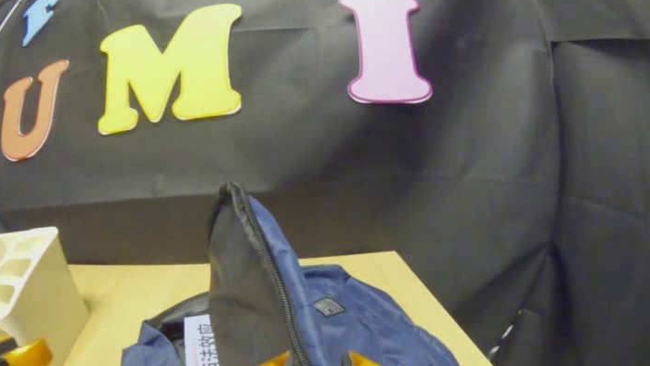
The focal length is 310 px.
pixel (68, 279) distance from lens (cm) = 35.7
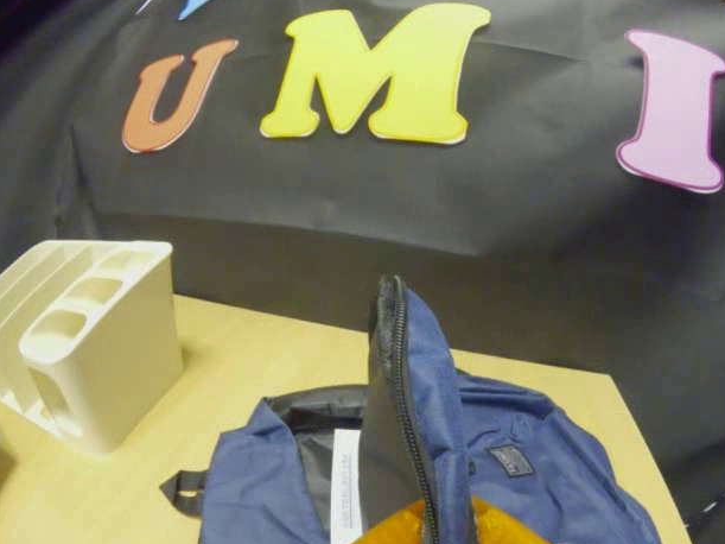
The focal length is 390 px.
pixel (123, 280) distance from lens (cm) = 40.1
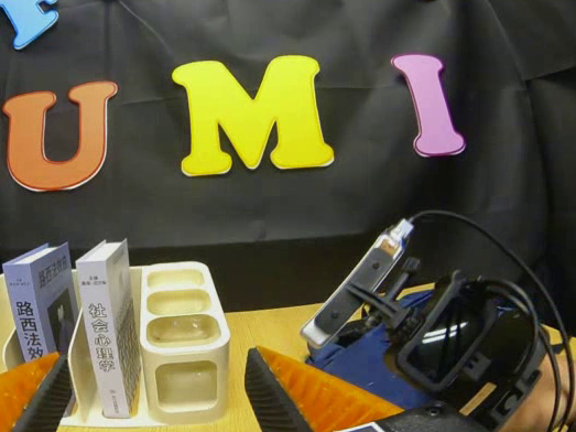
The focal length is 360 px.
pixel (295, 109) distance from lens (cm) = 76.3
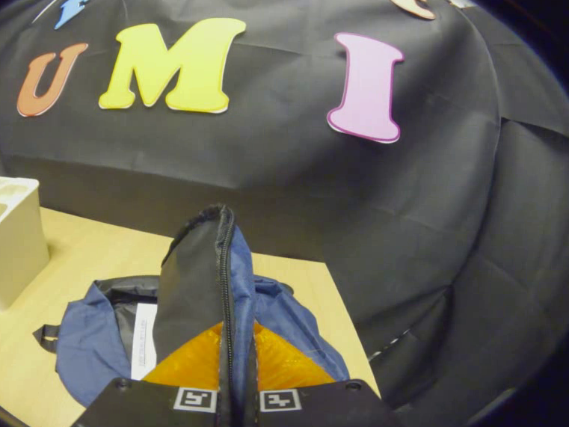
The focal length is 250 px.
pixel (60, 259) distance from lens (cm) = 35.3
